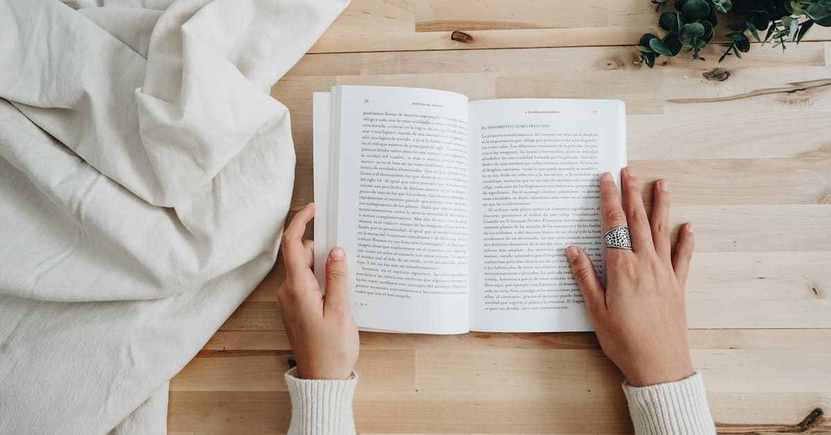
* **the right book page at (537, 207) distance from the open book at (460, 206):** 6.5 cm
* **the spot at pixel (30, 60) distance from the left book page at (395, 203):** 30.7 cm
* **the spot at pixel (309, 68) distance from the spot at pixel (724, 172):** 37.6 cm
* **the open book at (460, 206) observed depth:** 49.3 cm
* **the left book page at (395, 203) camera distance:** 48.5 cm
